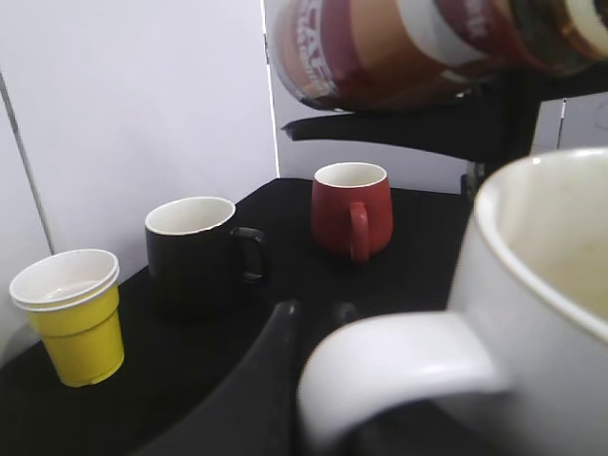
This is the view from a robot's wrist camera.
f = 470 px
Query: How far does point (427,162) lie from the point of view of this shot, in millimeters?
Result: ~646 millimeters
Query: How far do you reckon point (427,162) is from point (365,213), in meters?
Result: ~0.223 meters
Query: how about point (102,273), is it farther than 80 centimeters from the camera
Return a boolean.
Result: false
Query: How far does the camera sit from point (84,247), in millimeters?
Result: ~441 millimeters
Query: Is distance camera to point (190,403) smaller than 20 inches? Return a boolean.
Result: true
